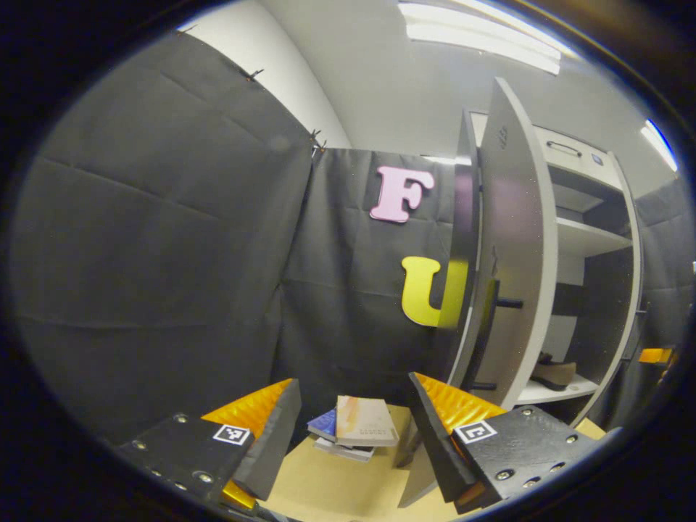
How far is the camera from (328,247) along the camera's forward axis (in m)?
0.57

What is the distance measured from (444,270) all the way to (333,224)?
12.30 inches

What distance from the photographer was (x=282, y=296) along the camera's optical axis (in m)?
0.56

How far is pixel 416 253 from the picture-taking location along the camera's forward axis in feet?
1.82

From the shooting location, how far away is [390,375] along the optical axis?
0.49 m

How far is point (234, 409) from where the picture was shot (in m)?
0.08

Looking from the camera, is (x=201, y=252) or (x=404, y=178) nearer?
(x=201, y=252)

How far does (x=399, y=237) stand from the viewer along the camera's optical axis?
568 millimetres

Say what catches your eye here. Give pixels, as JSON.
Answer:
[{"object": "dark handle", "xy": [487, 326]}, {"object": "wooden table", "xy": [331, 486]}, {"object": "beige shoe", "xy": [552, 373]}]

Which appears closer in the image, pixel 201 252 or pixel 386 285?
pixel 201 252

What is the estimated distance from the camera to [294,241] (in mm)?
584

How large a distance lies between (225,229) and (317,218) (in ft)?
0.90

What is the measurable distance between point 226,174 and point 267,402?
0.38 m

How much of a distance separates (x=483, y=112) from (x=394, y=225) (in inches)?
15.51

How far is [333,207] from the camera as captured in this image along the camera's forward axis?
599 millimetres

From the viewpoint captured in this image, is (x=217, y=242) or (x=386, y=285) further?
(x=386, y=285)

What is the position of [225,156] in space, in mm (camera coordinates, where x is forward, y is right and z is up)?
(316, -207, 203)

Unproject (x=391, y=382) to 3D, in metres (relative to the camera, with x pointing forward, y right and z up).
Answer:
(0.491, 0.108, -0.339)
